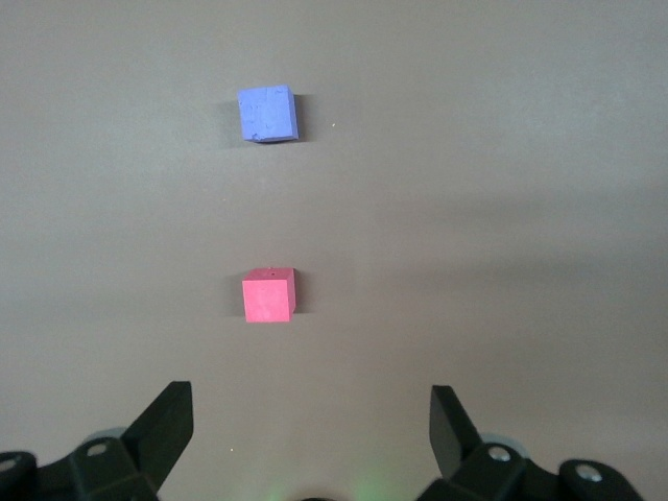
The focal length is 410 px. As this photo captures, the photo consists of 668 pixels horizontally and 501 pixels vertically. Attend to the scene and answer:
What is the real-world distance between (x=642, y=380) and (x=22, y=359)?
962 millimetres

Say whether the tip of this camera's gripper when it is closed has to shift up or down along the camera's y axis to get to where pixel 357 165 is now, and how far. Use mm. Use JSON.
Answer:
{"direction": "up", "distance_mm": 184}

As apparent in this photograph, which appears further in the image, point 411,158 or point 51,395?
point 51,395

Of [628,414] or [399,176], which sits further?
[628,414]

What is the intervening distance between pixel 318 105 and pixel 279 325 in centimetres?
31.8

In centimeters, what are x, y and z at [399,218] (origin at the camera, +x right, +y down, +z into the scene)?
(8.6, -5.1, 56.5)

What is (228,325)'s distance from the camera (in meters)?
0.611

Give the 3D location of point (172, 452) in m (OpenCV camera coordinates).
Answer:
(-0.054, 0.065, 0.132)

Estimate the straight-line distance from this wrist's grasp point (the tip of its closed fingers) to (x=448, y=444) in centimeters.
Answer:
5.9

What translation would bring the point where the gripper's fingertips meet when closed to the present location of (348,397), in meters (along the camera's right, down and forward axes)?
(0.027, 0.160, 0.466)

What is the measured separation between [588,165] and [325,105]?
361 millimetres

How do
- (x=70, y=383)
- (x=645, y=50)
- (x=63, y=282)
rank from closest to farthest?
(x=645, y=50) < (x=63, y=282) < (x=70, y=383)

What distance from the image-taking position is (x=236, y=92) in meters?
0.535

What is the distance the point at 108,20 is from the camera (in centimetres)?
52.1

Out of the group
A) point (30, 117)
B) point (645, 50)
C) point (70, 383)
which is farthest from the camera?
point (70, 383)

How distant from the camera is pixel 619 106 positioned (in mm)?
520

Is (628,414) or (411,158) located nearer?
(411,158)

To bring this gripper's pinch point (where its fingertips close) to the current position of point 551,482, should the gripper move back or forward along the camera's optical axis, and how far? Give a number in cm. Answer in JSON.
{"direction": "back", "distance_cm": 6.3}

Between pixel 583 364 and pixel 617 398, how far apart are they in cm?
8.0

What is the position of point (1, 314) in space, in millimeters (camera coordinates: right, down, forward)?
(-520, 92, 621)

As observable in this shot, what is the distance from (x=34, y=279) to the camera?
0.606 metres

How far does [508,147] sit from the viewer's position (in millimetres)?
537

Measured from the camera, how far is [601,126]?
20.73 inches

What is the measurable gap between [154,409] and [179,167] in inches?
19.44

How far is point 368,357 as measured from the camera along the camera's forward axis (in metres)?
0.613

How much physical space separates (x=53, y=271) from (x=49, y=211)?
0.092 meters

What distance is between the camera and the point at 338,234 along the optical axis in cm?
57.3
